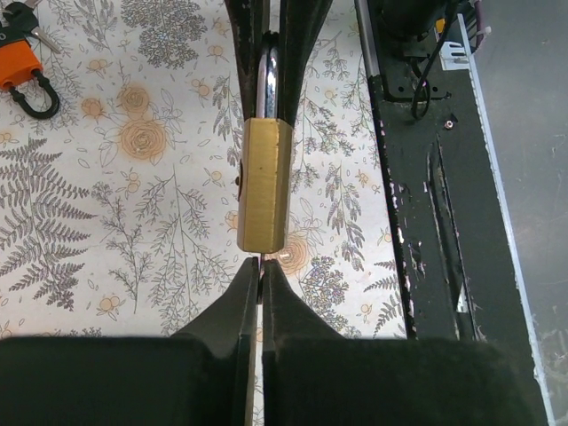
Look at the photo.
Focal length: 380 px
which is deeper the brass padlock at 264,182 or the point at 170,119 point at 170,119
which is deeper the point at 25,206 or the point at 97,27 point at 97,27
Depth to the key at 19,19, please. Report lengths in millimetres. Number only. 342
